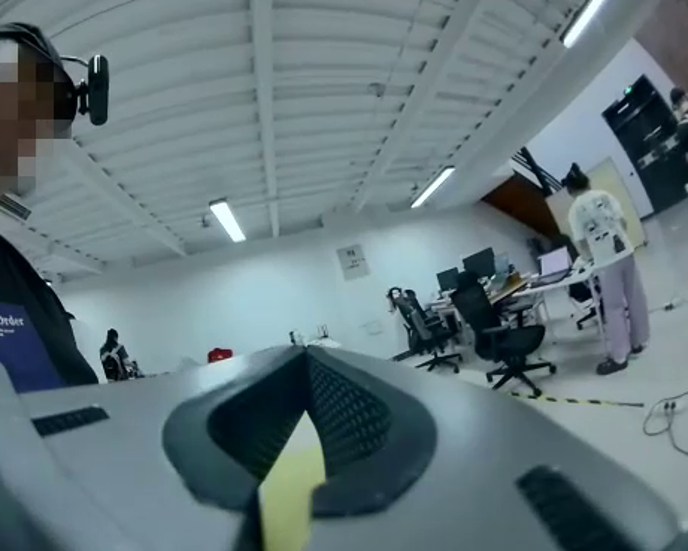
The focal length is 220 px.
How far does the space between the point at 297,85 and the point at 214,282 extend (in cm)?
340.1

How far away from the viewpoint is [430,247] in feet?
15.227

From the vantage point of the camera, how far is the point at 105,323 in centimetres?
281.2

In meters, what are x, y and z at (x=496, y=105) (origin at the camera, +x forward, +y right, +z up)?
(2.293, 2.204, 2.167)

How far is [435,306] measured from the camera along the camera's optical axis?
399.8 cm

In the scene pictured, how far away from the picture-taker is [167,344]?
316.1 cm

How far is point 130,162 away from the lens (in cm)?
137.6

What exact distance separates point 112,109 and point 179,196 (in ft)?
4.682

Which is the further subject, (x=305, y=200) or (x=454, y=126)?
(x=305, y=200)

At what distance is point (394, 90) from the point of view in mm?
1739

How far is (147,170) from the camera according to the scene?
1581 millimetres

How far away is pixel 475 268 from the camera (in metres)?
3.172

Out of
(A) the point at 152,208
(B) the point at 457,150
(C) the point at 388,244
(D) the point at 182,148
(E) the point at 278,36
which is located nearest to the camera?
(E) the point at 278,36

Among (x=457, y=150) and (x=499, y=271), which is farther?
(x=457, y=150)

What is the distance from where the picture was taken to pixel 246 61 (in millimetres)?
1030

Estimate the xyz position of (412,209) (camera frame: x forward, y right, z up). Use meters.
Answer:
(4.758, 1.537, 1.396)

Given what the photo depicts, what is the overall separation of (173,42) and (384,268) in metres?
4.202

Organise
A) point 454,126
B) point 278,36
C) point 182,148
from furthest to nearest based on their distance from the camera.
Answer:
point 454,126, point 182,148, point 278,36

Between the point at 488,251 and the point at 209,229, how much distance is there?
4337 millimetres

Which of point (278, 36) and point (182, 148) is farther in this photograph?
point (182, 148)

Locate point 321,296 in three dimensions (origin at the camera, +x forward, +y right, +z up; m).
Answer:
(3.946, -0.385, -0.372)

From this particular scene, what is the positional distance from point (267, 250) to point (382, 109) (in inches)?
116.96

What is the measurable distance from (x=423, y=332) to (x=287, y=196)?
100.77 inches
